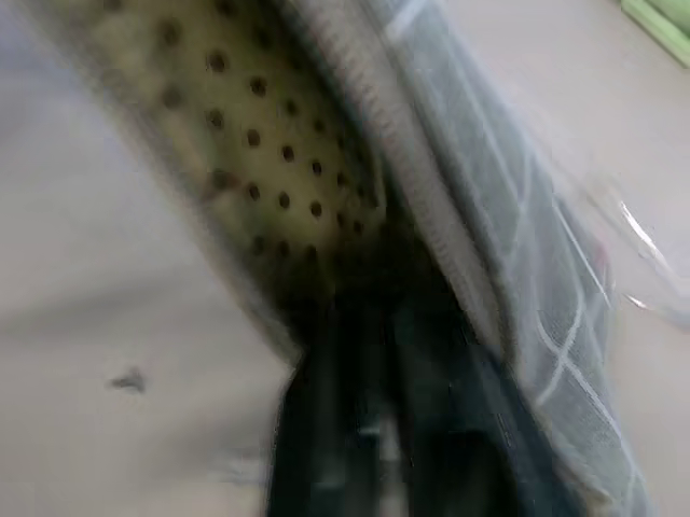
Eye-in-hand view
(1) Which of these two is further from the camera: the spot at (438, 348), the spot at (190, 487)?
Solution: Comparing the spot at (190, 487) and the spot at (438, 348), the more distant object is the spot at (190, 487).
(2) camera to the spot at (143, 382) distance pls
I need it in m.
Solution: From the lens, the spot at (143, 382) is about 0.102 m away.
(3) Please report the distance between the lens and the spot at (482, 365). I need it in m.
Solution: The depth of the spot at (482, 365) is 0.062 m.
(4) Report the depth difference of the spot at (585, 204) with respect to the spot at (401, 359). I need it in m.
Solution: Measured from the camera, the spot at (585, 204) sits behind the spot at (401, 359) by 0.108 m.
